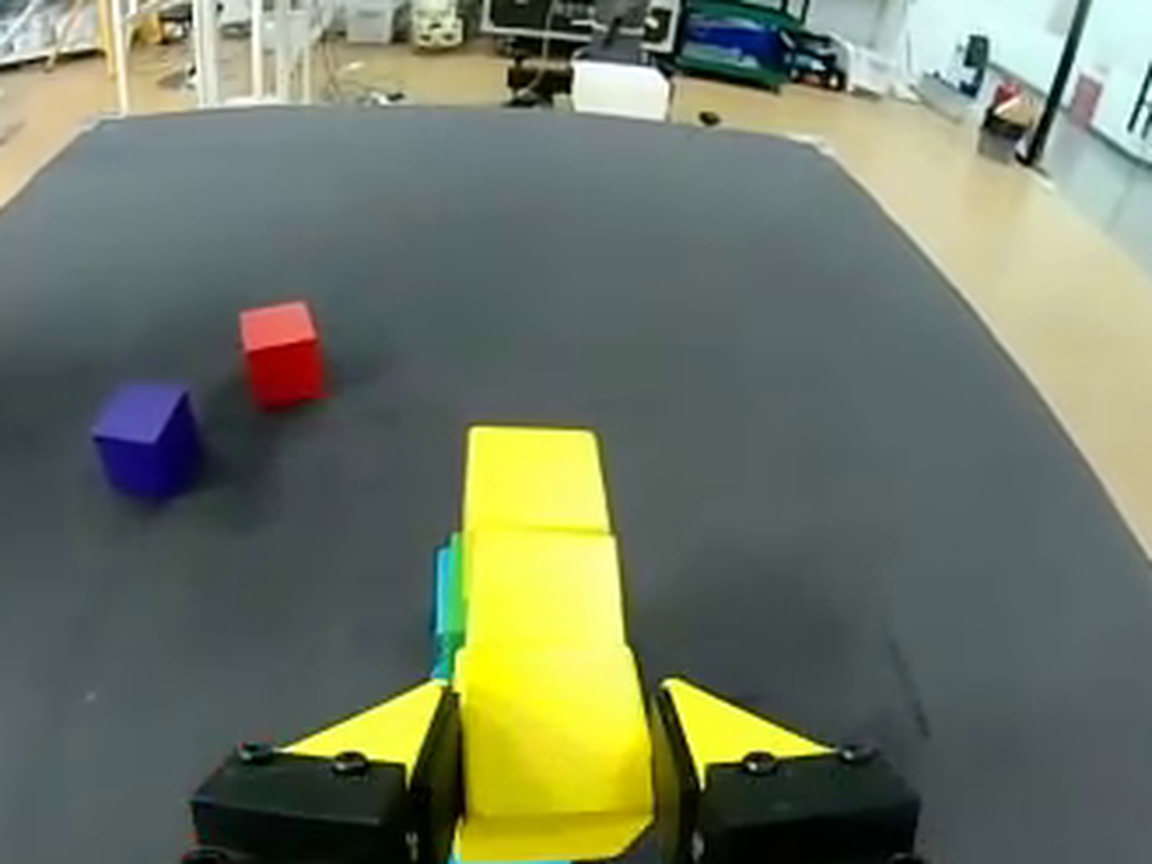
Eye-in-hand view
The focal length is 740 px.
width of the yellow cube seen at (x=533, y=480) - 1.2 inches
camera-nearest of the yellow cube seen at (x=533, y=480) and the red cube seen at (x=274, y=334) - the yellow cube
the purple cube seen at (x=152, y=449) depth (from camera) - 9.2 inches
